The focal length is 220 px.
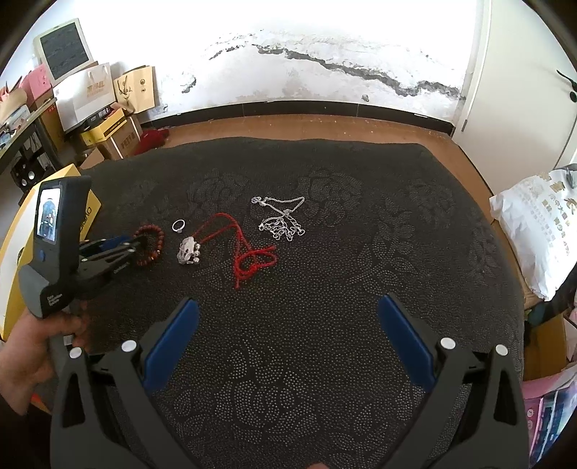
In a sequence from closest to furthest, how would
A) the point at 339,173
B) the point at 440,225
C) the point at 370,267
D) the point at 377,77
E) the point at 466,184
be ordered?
the point at 370,267 < the point at 440,225 < the point at 339,173 < the point at 466,184 < the point at 377,77

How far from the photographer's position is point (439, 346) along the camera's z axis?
0.205ft

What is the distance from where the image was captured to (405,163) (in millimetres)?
334

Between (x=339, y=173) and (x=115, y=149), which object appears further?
(x=115, y=149)

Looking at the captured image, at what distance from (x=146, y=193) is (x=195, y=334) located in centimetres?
25.4

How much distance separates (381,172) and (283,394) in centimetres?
32.3

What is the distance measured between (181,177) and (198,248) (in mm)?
160

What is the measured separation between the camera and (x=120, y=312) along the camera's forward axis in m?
0.196

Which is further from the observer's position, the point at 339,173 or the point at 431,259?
the point at 339,173

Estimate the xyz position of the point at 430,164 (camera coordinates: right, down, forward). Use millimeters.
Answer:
(260, -134, 336)

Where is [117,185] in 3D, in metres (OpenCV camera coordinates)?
(-0.347, -0.101, 0.335)

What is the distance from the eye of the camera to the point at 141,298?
20.8 cm

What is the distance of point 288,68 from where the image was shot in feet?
3.613

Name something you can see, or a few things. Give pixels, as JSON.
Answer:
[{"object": "bracelet", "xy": [158, 238]}, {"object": "white bag", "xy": [533, 231]}]

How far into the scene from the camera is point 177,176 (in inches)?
12.92

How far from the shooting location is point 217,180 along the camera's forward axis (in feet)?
1.025

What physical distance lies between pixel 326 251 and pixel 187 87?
160.4 cm

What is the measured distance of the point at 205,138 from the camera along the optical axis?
49.09 inches
